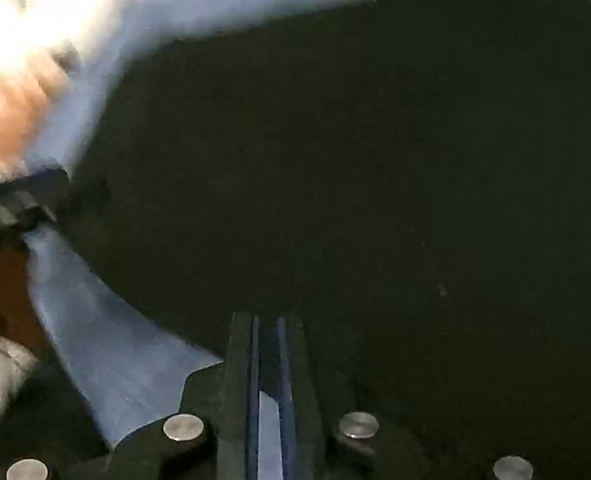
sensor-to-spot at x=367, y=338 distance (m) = 0.169
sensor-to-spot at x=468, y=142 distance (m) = 0.180
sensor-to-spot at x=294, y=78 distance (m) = 0.257
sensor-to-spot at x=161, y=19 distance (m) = 0.498
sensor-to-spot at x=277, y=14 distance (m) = 0.300
